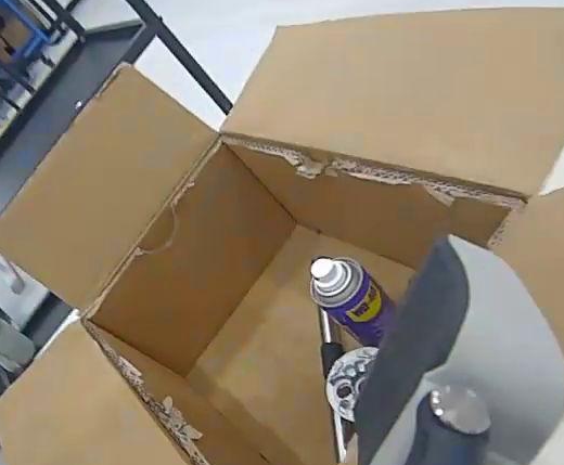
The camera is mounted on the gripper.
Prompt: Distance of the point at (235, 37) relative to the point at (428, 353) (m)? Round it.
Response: 2.35 meters

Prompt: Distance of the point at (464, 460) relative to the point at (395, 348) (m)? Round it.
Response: 0.02 meters

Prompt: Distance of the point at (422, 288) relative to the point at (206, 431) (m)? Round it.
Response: 0.36 meters

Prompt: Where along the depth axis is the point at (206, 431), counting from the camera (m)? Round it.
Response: 0.41 meters

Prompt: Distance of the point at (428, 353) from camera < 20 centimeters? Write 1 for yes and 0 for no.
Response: 1

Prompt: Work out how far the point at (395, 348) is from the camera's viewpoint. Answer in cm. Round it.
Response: 10 centimeters

